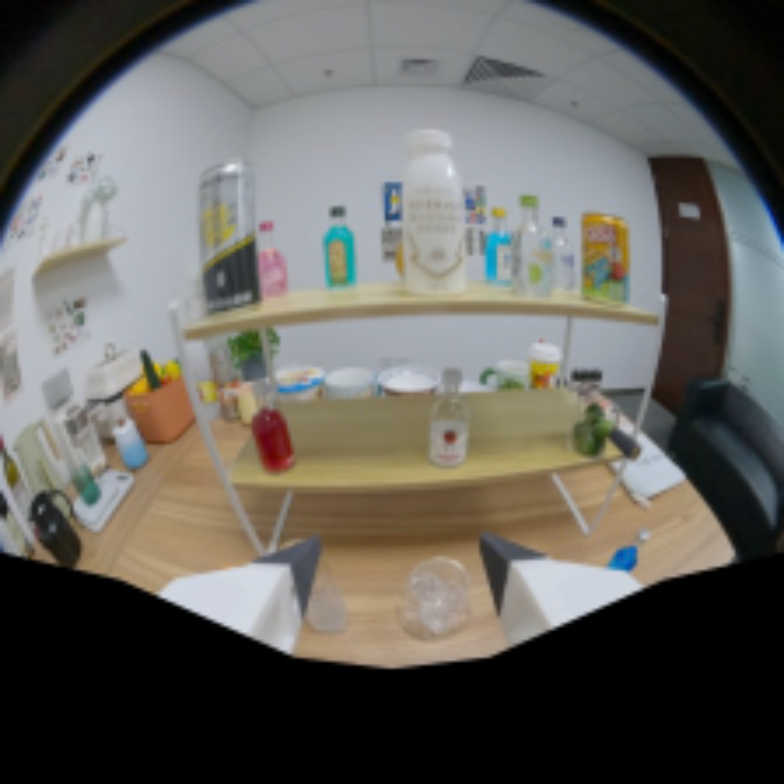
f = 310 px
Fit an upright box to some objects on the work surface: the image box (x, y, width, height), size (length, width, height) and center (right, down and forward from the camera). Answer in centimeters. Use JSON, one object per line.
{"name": "clear glass cup", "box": [399, 556, 70, 84], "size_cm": [7.5, 7.2, 7.4], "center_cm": [4.4, 23.1, 27.4]}

